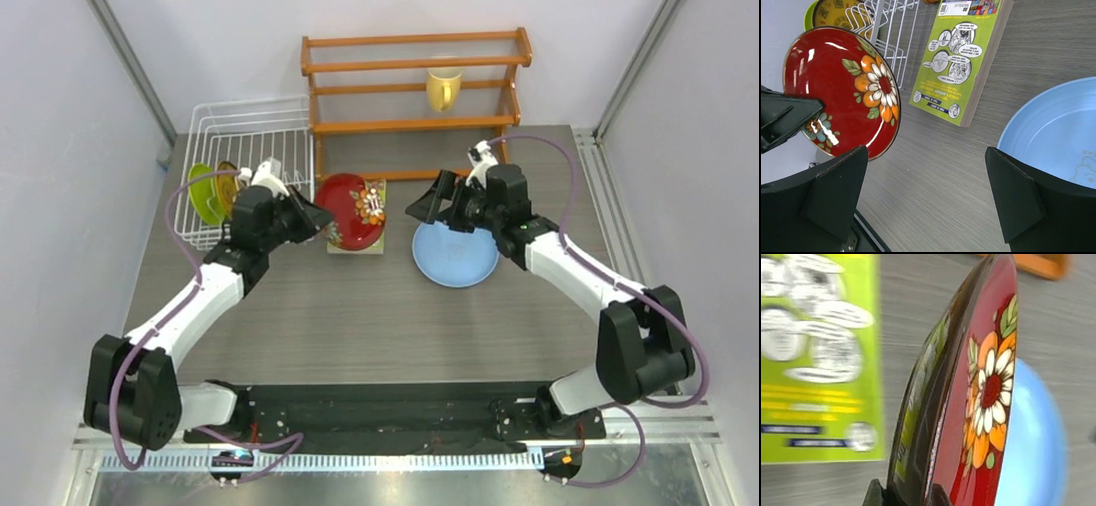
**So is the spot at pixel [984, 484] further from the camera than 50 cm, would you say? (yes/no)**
no

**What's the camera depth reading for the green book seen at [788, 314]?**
From where the picture was taken, the green book seen at [788, 314] is about 30.1 cm away.

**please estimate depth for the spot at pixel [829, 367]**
The spot at pixel [829, 367] sits 31.4 cm from the camera.

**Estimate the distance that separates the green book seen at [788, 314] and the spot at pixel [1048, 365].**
As the crow flies, the green book seen at [788, 314] to the spot at pixel [1048, 365] is 37.3 cm.

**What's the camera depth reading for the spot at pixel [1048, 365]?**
From the lens, the spot at pixel [1048, 365] is about 57.4 cm away.

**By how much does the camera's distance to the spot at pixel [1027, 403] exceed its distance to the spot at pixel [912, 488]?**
The distance from the camera to the spot at pixel [1027, 403] exceeds that to the spot at pixel [912, 488] by 39.6 cm.

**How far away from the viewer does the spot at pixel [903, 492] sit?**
In this image, the depth of the spot at pixel [903, 492] is roughly 10.9 cm.

